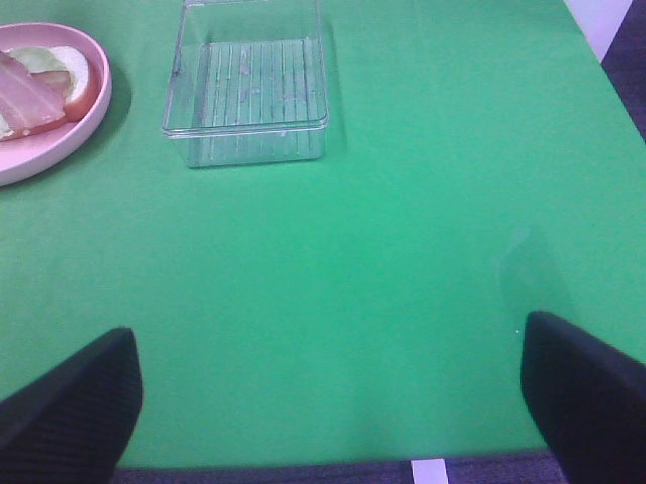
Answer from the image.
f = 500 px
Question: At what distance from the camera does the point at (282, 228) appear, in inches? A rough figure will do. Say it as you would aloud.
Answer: Sixteen inches

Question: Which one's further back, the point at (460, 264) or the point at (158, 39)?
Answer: The point at (158, 39)

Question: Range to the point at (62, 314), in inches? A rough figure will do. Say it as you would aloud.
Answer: Fourteen inches

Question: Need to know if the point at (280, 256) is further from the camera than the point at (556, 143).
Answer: No

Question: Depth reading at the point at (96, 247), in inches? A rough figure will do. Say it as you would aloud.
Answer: Fifteen inches

